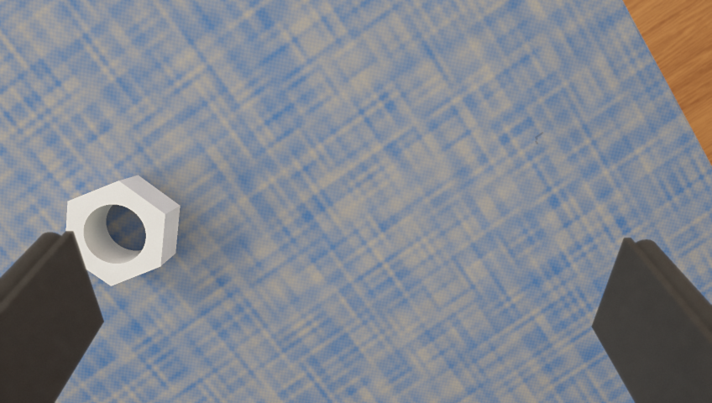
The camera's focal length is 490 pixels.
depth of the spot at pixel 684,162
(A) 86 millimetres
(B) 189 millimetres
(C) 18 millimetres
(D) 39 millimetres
B
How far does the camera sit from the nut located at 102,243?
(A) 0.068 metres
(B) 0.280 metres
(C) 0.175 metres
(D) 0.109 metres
C
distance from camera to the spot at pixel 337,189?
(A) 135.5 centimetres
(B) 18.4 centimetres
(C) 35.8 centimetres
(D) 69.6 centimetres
B
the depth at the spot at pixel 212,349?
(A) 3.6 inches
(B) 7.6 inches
B
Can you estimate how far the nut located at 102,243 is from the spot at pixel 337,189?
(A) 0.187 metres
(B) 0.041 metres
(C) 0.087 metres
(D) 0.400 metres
C
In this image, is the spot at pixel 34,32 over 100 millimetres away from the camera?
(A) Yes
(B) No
A
